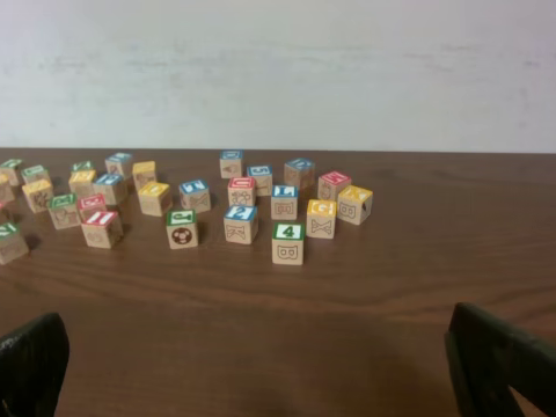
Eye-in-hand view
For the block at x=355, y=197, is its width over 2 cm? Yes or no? yes
